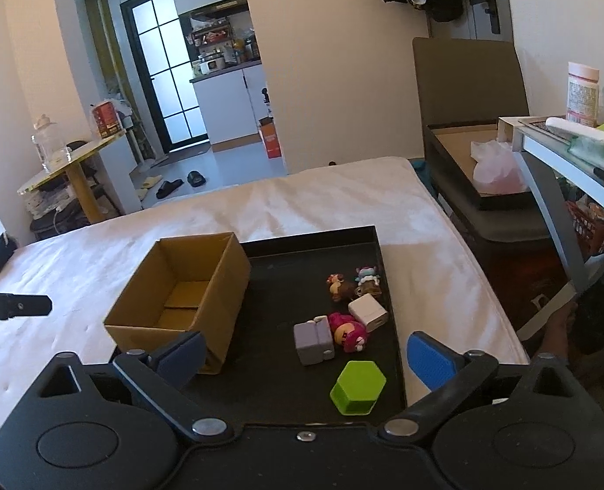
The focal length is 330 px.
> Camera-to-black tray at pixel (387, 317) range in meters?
0.421 m
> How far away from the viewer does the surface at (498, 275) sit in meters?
0.643 m
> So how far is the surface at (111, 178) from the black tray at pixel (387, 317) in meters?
2.014 m
